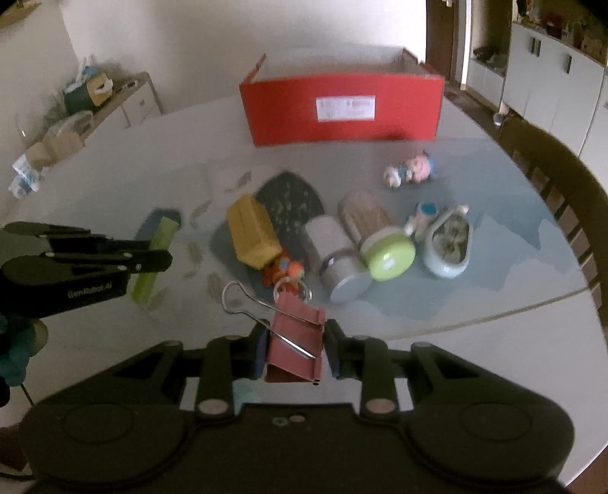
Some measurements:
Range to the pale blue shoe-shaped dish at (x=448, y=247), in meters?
It's roughly 0.230 meters from the lens.
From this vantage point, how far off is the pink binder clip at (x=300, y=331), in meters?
Estimated at 0.135 meters.
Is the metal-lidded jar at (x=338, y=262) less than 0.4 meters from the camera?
yes
